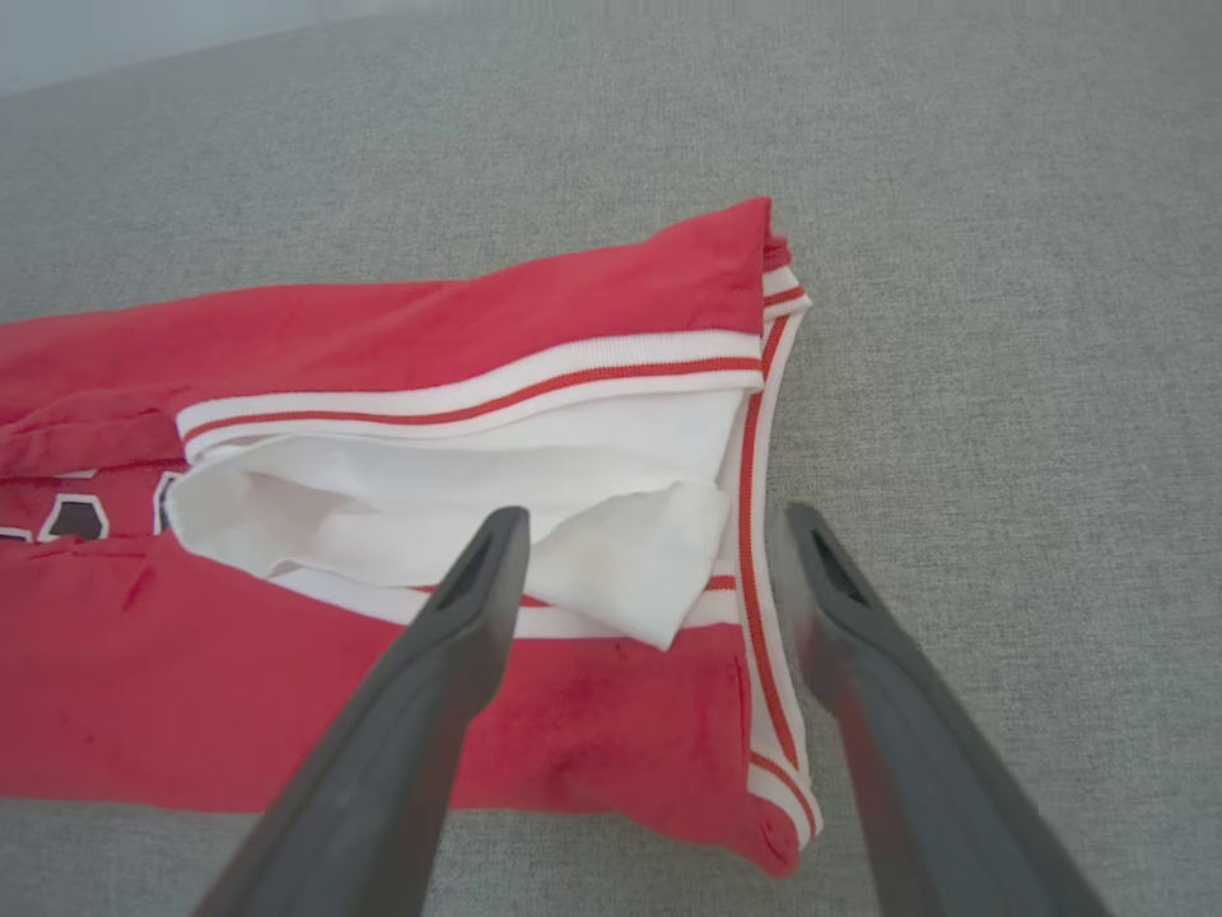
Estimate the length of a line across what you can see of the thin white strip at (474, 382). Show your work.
Real span ~ 17.0 cm
Opposite edges: (179, 430), (756, 337)
Span in the image = sqrt((756 - 179)**2 + (430 - 337)**2) = 584 px
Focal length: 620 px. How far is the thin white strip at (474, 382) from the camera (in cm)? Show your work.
Depth = focal length * real span / span in the image = 620 * 17.0 / 584 = 18.0 cm
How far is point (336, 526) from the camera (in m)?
0.176
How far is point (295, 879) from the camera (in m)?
0.053
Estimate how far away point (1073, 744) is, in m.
0.152
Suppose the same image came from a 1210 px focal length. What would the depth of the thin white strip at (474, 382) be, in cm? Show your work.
Depth = focal length * real span / span in the image = 1210 * 17.0 / 584 = 35.2 cm
